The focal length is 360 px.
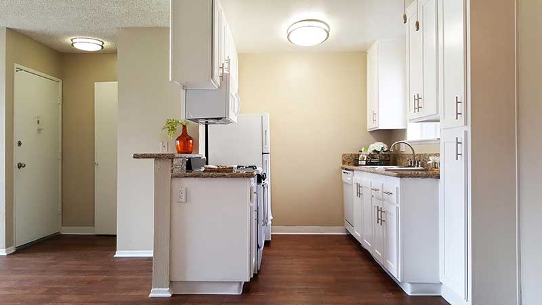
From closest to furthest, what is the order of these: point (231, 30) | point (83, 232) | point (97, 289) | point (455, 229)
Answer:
point (455, 229), point (97, 289), point (231, 30), point (83, 232)

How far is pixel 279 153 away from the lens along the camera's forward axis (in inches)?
188

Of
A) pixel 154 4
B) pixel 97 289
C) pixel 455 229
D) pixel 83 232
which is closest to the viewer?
pixel 455 229

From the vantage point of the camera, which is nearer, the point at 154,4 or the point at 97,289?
the point at 97,289

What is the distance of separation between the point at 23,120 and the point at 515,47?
4776mm

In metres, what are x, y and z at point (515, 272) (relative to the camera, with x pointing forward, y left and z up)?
(2.16, -1.49, -0.73)

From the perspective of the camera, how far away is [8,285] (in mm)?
2879

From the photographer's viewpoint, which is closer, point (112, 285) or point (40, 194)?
point (112, 285)

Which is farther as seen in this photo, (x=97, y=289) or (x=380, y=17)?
(x=380, y=17)

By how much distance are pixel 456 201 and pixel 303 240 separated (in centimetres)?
235

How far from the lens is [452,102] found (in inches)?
93.1

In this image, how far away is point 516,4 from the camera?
7.11 feet

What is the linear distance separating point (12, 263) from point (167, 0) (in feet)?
9.69

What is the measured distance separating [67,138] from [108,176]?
80cm

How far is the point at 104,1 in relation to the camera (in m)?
3.25

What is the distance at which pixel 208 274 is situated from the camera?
8.57ft

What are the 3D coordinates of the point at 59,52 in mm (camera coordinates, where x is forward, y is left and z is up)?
(4758, 2825, 1338)

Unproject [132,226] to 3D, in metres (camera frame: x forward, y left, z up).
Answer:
(3.78, 1.47, -0.79)

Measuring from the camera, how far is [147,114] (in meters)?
3.84

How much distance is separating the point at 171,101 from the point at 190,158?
124 cm

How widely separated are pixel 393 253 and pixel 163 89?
279 centimetres

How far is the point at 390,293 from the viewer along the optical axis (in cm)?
267

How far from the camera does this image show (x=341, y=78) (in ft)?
15.6
